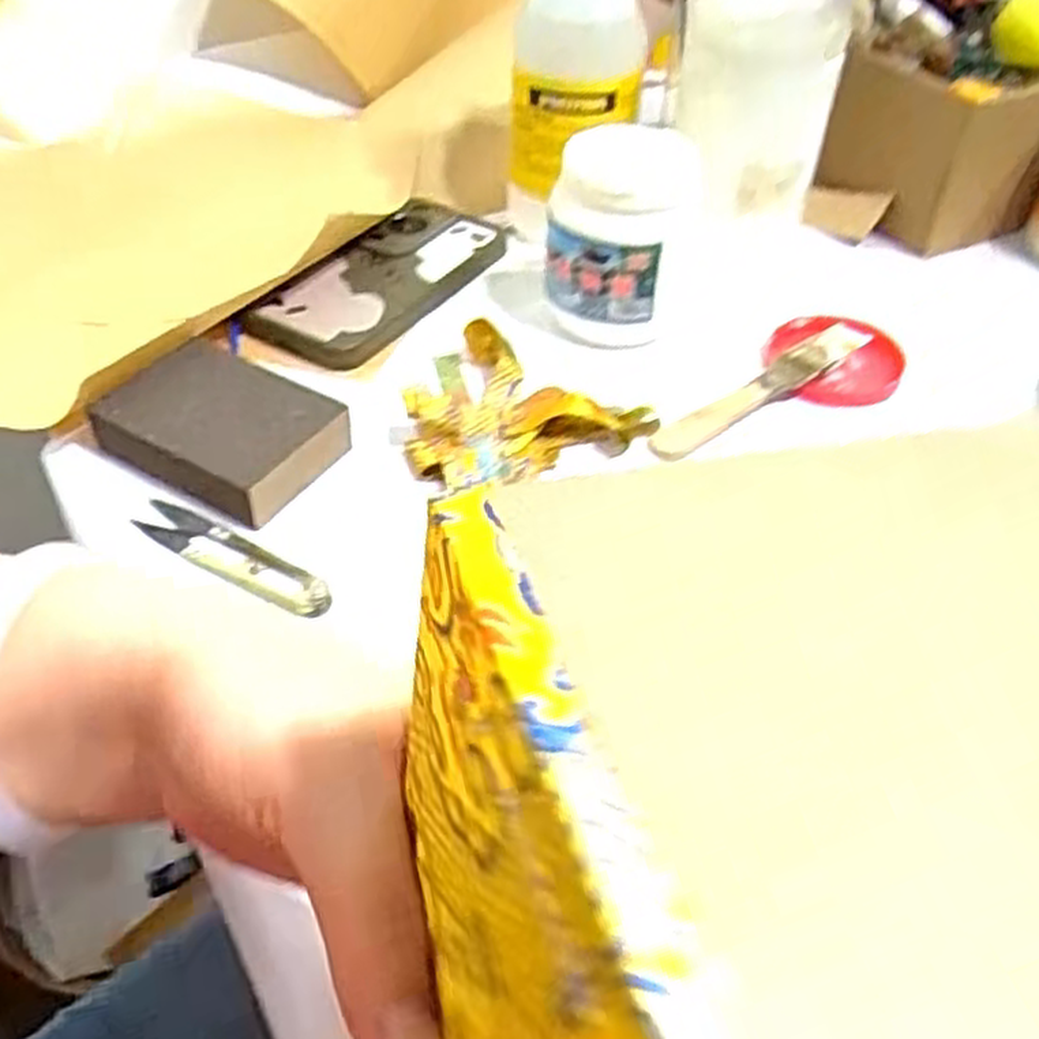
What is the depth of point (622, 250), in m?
0.47
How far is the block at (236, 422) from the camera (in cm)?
43.8
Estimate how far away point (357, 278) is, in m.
0.55
